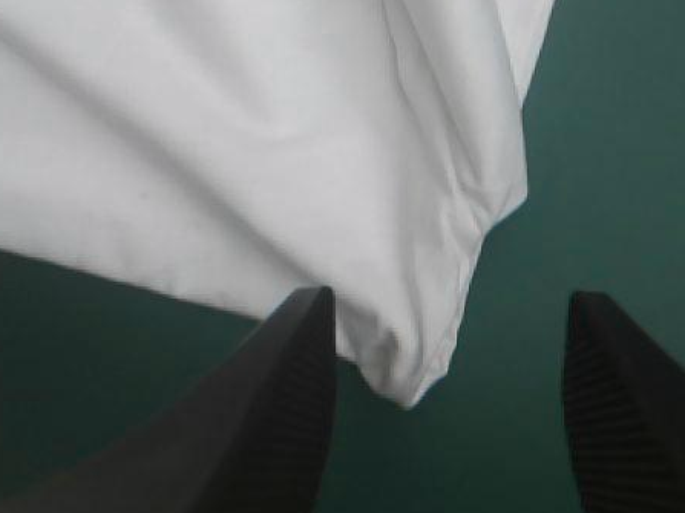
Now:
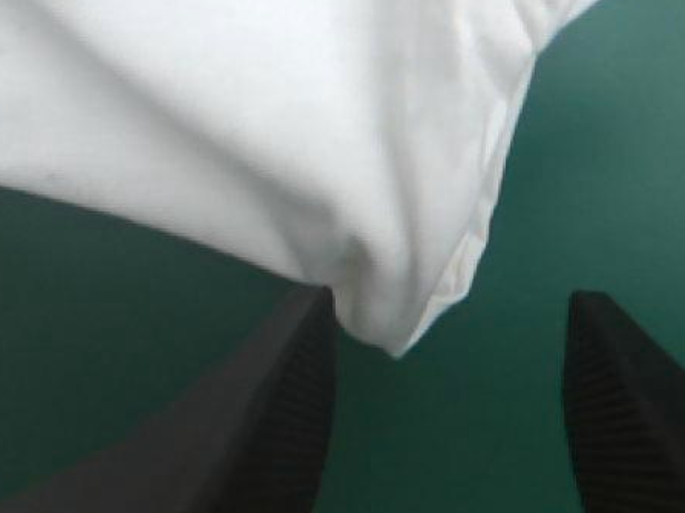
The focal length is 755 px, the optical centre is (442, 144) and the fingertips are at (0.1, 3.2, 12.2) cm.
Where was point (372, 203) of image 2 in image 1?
[397, 313]
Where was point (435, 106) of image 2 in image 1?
[431, 261]
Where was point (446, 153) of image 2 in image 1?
[434, 288]
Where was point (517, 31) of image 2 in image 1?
[473, 225]
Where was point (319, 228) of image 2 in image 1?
[365, 328]
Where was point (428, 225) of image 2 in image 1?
[427, 325]
